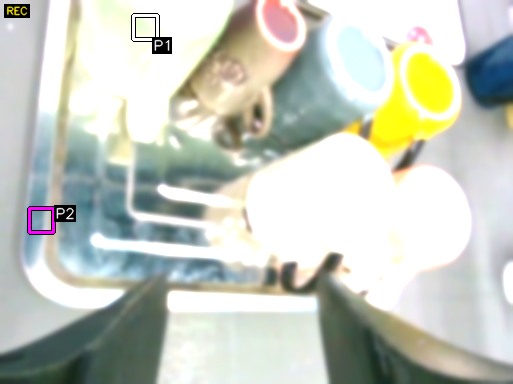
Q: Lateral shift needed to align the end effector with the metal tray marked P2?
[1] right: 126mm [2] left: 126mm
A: 2
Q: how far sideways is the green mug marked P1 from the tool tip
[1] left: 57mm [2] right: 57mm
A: 1
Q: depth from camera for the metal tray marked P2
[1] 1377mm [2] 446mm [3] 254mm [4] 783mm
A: 3
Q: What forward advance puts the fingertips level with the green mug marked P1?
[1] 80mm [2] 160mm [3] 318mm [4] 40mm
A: 2
